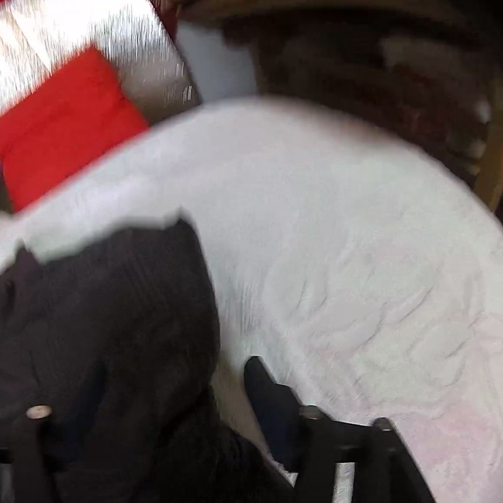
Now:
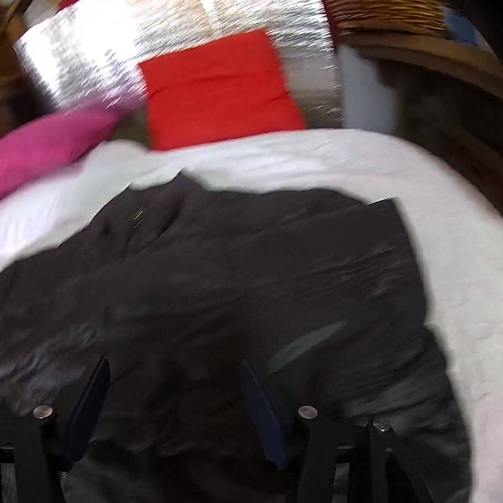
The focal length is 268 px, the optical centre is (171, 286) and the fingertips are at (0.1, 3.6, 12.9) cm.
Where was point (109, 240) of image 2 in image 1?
out of view
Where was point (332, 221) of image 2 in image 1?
[101, 284]
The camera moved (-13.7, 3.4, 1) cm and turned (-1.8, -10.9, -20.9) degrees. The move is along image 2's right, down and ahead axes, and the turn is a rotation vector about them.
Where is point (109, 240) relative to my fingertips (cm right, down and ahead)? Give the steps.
Same point in image 1: out of view, so can't triangulate
Estimated depth ≈ 31.3 cm
Right of the camera ≈ -7.5 cm
Down from the camera ≈ -5.6 cm
From the fingertips = (right, down, depth) − fingertips = (-7.5, -5.6, 31.3) − (0.1, 3.6, 12.9) = (-7.6, -9.2, 18.4) cm
If I closed now, would that point be between the fingertips? no
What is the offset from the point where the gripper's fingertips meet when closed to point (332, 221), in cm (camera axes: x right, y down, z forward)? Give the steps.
Same point in image 1: (101, 284)
Lens distortion: too large to triangulate
Estimated depth ≈ 18.1 cm
Right of the camera ≈ 12.9 cm
Down from the camera ≈ -5.2 cm
From the fingertips = (right, down, depth) − fingertips = (12.9, -5.2, 18.1) − (0.1, 3.6, 12.9) = (12.8, -8.8, 5.2) cm
If I closed now, would that point be between the fingertips? no
